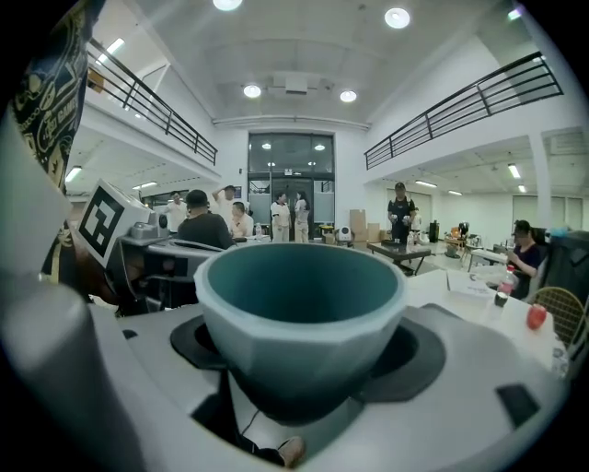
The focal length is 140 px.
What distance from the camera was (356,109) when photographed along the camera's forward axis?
3835mm

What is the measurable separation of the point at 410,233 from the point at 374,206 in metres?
4.576

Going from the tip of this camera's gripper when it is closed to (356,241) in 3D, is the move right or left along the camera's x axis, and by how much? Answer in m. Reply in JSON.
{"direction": "right", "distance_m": 2.259}

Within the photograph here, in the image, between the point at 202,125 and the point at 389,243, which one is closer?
the point at 389,243

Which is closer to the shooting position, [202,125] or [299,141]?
[202,125]

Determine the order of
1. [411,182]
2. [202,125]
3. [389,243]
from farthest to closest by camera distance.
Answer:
1. [411,182]
2. [202,125]
3. [389,243]

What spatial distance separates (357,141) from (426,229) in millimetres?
5283

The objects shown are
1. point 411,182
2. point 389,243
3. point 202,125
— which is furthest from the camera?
point 411,182

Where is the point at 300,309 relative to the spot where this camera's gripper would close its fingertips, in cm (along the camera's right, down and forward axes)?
(0.9, 1.8, 1.5)

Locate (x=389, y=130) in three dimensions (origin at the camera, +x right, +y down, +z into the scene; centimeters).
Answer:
(297.3, -335.6, 341.6)

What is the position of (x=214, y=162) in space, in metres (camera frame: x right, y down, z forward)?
(-3.194, -2.717, 4.526)

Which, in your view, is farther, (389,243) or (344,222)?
(344,222)

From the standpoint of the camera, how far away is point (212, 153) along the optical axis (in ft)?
13.980

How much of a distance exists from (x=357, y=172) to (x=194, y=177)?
6.044 metres

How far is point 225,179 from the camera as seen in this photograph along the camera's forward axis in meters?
4.749

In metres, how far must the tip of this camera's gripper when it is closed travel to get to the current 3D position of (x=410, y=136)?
4.720

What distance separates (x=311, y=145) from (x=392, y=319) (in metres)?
6.311

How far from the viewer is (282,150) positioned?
5.099 metres

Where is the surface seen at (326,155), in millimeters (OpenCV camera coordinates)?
(1158, -3246, 5269)

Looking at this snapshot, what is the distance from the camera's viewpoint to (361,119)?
14.092 ft

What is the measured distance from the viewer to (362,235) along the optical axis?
5.162 m

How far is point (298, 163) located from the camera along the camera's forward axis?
5.220 m

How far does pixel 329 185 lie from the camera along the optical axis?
5464 mm

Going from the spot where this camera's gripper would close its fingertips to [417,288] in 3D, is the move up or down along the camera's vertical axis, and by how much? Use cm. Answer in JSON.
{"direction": "down", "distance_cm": 18.5}

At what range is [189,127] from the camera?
267.1 centimetres

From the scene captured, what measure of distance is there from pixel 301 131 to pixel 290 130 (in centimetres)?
45.3

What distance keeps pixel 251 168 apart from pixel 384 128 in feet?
16.766
